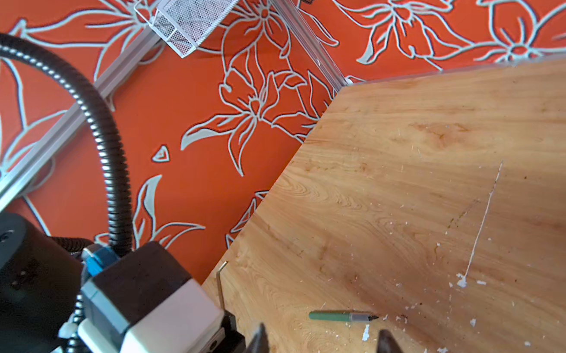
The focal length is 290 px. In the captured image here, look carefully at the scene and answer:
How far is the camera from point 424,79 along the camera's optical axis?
60.7cm

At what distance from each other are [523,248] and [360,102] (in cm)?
52.2

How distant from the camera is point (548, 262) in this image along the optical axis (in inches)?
10.61

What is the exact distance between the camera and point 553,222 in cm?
28.6

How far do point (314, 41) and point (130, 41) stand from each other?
457 millimetres

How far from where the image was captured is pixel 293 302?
0.505 metres

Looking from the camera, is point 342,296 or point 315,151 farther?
point 315,151

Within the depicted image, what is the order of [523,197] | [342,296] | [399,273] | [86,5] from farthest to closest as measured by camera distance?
[86,5] → [342,296] → [399,273] → [523,197]

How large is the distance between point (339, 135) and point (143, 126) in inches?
17.96

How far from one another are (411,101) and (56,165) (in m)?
0.744

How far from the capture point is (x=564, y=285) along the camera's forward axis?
0.819 ft

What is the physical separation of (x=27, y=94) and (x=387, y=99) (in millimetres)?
729

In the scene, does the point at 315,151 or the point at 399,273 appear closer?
the point at 399,273

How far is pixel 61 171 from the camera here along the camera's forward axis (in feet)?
2.175

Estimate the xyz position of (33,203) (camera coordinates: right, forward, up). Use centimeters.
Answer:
(-48.7, 65.1, -5.2)

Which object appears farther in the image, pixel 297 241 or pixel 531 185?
pixel 297 241

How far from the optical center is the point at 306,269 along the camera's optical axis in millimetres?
530

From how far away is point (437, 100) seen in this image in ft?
1.766

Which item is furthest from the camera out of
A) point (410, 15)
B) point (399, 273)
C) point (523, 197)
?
point (410, 15)

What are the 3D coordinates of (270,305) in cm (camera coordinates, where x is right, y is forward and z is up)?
(-2.0, 54.6, -22.5)

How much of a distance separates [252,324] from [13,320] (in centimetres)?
43.4

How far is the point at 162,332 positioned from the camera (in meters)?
0.114

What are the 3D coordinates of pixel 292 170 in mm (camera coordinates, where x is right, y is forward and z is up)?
(31, 790, 16)
